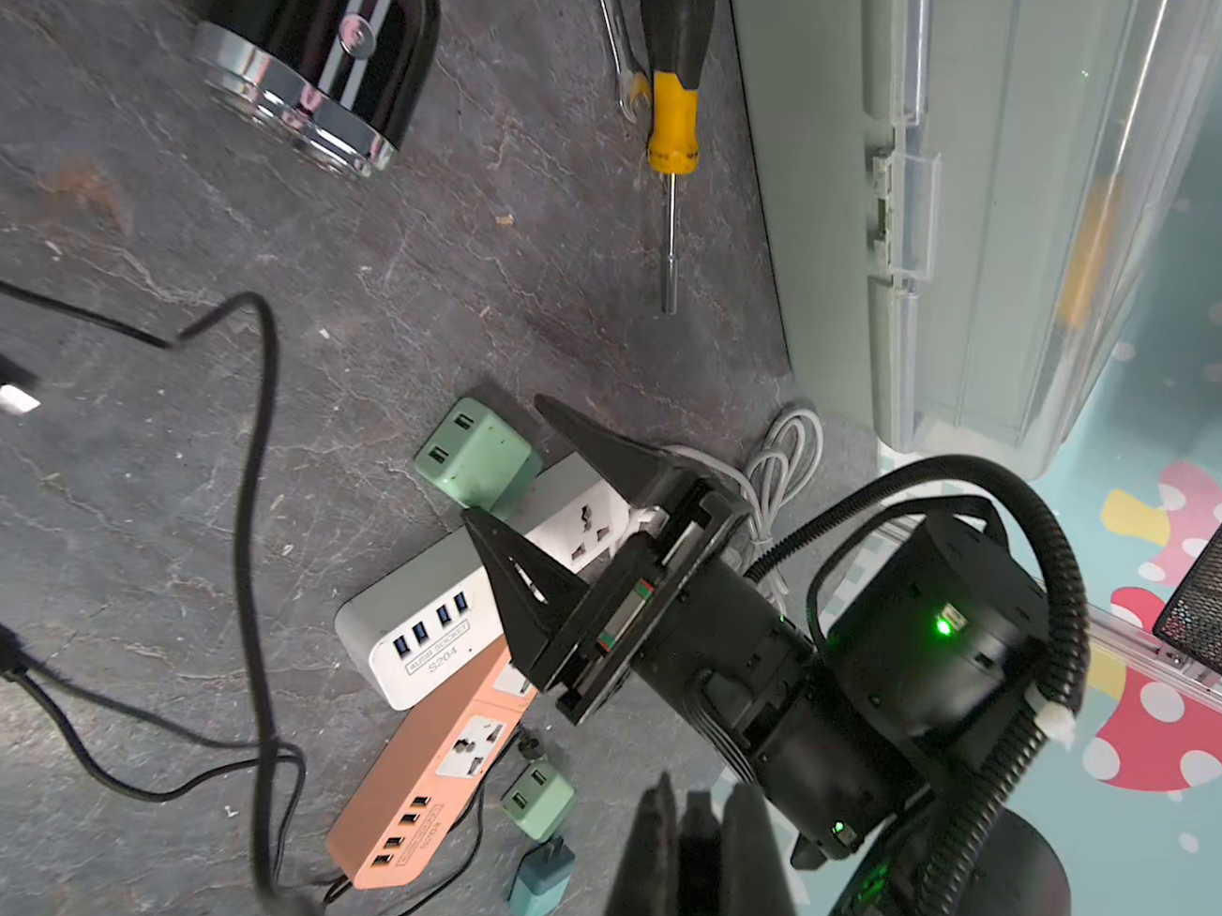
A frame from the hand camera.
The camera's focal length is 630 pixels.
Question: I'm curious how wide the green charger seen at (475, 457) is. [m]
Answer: 0.050

